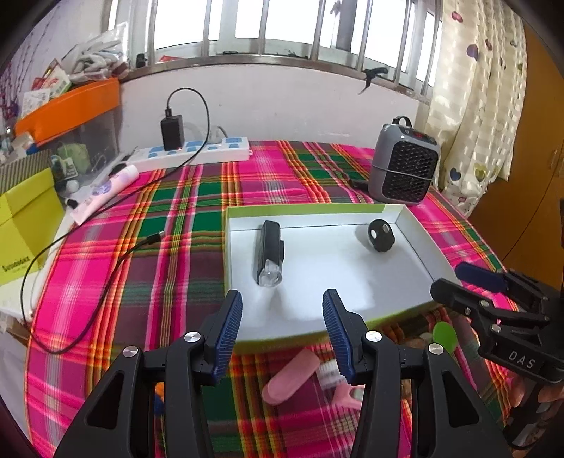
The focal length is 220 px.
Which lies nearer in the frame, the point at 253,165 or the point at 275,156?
the point at 253,165

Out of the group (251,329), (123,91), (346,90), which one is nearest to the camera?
(251,329)

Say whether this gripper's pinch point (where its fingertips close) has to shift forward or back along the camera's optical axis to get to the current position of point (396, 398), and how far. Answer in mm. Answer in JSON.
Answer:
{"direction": "back", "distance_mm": 86}

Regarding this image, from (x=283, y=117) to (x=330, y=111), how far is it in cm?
13.1

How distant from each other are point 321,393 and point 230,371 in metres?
0.07

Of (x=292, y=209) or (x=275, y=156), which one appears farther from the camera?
(x=275, y=156)

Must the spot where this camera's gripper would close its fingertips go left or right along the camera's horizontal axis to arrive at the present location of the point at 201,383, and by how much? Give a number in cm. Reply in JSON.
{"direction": "left", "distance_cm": 2.9}

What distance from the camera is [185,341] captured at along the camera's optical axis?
7.2 cm

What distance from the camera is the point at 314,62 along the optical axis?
40.7 centimetres

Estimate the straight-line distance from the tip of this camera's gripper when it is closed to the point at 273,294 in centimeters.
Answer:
6.5

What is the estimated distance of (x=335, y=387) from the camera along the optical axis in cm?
13.7

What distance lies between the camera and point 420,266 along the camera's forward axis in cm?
23.3

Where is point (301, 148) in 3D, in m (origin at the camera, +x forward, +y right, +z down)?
(0.463, 0.043, -0.206)

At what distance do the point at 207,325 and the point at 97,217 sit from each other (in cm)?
30.2

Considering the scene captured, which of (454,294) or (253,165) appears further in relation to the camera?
(253,165)

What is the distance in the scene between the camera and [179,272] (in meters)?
0.20

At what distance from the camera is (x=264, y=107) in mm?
475

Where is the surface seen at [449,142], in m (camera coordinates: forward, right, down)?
(0.529, 0.579, -0.336)

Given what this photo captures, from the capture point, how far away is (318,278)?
0.691 ft

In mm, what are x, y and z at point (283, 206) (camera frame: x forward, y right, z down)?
(237, 2, -36)

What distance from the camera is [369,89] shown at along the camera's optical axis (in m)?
0.47

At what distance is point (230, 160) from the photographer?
1.242 ft

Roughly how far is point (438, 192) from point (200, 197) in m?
0.51

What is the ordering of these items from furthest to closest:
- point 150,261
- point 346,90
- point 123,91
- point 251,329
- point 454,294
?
point 346,90 > point 123,91 > point 150,261 > point 251,329 > point 454,294

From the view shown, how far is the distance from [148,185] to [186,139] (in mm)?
247

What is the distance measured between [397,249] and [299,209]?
5.39 inches

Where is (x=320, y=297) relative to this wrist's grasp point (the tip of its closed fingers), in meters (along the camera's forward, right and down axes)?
(0.066, 0.036, 0.019)
